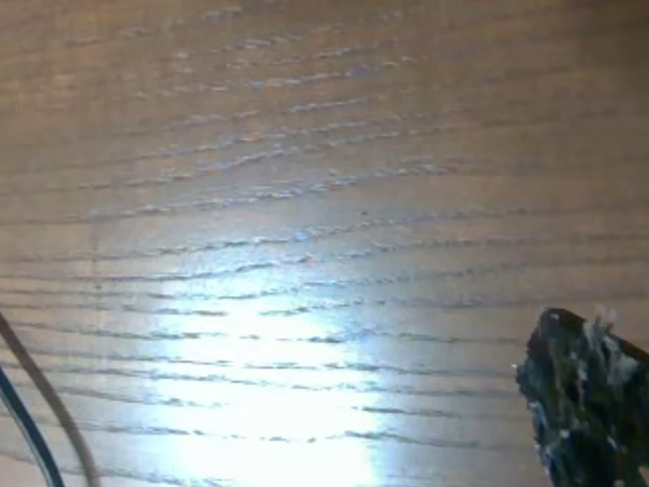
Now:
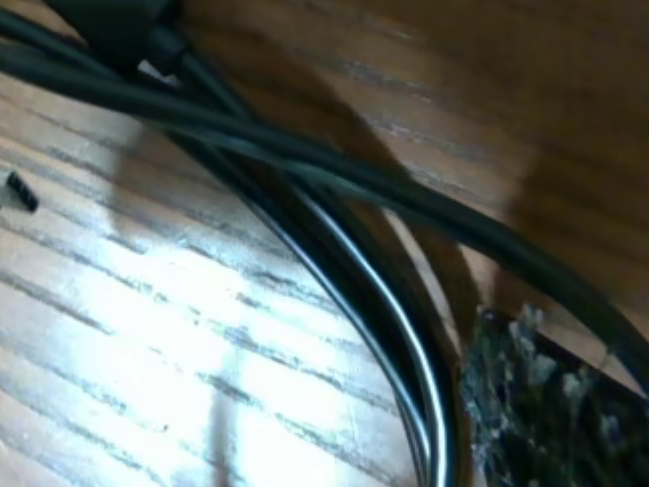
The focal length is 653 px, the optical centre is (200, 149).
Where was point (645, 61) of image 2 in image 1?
out of view
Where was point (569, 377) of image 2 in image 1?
on the gripper
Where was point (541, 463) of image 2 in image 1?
on the gripper
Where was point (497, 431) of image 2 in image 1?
on the gripper
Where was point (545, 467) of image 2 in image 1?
on the gripper
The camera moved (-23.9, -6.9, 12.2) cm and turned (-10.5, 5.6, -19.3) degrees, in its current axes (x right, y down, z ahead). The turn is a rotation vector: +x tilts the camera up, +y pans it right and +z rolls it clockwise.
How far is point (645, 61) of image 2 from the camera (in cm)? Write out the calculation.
Same point in image 1: out of view, so can't triangulate
Estimated depth ≈ 8.8 cm
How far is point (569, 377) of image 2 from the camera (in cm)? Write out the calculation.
Same point in image 1: it moves with the camera, so can't triangulate
Estimated depth ≈ 7.3 cm
